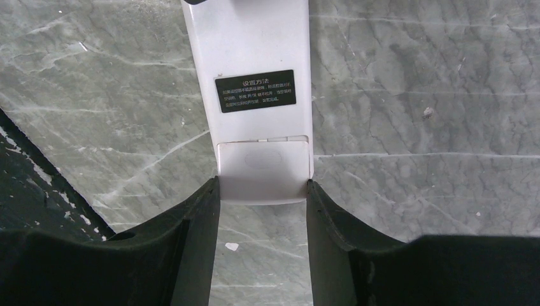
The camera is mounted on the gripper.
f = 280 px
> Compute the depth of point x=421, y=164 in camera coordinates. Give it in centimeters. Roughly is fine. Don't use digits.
eighteen centimetres
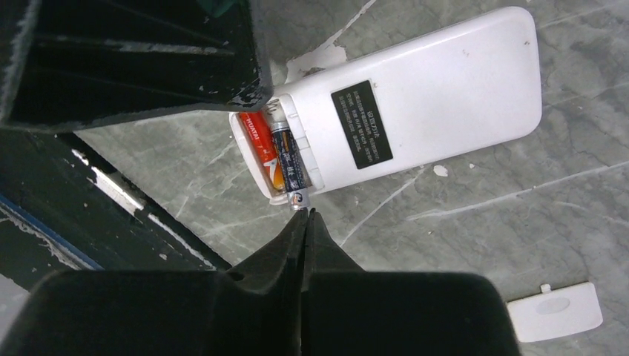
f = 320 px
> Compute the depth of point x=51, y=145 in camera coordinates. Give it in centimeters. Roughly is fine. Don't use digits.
eighteen centimetres
